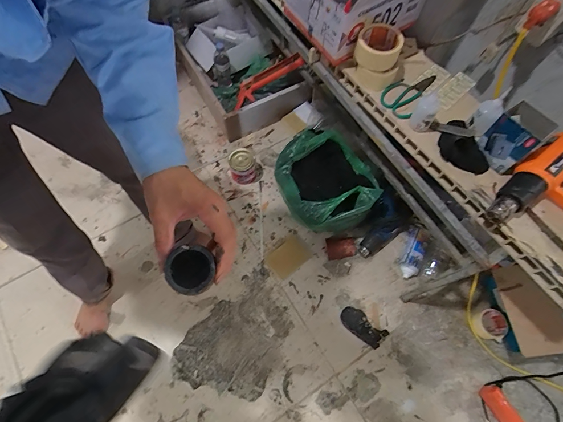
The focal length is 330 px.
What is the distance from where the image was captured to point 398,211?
1098 mm

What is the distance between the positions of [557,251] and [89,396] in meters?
0.788

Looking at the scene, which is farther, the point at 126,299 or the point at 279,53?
the point at 279,53

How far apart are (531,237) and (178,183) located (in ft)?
2.206

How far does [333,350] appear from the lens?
103.0 cm

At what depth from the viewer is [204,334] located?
40.63 inches

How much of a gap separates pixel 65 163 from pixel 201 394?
98.1 centimetres

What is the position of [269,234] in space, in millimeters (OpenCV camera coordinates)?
(-42, 85, 1178)

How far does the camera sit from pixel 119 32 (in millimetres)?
359

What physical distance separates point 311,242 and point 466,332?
576mm

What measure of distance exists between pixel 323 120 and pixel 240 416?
1033 mm

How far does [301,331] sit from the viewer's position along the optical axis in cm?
105.1

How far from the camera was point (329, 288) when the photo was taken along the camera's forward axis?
43.51 inches

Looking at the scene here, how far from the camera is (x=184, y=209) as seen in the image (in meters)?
0.361

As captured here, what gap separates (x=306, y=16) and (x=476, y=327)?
1.055 meters

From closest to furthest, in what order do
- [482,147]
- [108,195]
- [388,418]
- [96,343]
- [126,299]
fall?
[96,343], [482,147], [388,418], [126,299], [108,195]

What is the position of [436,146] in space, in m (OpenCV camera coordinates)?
(0.350, -0.144, 0.738)

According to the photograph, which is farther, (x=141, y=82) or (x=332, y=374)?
(x=332, y=374)

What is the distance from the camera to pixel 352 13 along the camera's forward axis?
688mm

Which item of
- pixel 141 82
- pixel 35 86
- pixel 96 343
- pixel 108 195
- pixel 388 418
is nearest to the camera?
pixel 96 343

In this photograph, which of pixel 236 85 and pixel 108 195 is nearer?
pixel 108 195

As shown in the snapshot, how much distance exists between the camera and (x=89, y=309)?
3.288 ft

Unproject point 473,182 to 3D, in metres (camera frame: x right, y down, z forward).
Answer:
(0.420, -0.062, 0.719)
